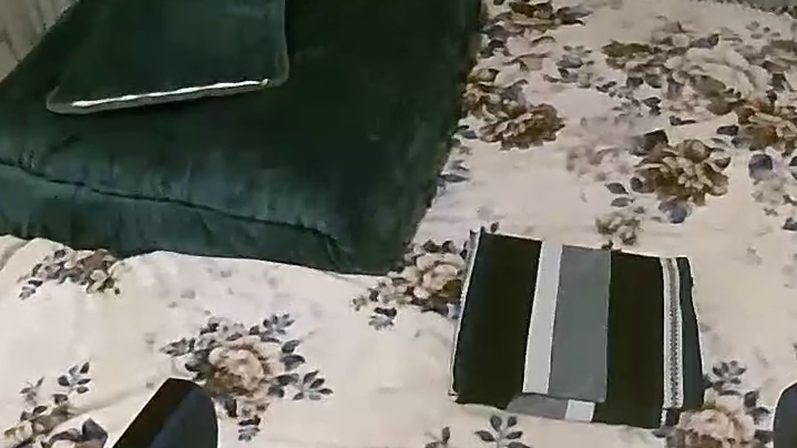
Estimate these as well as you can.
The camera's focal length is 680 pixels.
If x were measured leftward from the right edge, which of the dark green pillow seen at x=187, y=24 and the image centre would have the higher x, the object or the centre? the object
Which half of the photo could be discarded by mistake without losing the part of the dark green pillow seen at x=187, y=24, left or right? right
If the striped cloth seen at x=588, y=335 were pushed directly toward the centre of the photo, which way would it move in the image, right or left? left
